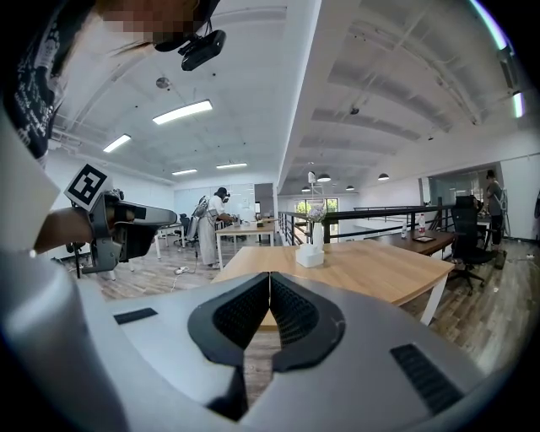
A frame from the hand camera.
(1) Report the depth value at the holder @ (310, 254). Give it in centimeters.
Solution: 63.3 centimeters.
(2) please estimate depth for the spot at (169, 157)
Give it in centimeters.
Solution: 450.2 centimeters.
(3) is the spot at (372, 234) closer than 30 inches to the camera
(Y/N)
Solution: N.
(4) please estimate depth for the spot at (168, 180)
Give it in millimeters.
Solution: 4998 millimeters.
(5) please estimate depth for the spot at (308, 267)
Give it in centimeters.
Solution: 62.1 centimeters.
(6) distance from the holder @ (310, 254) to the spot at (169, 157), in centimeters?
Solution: 660.9 centimeters.
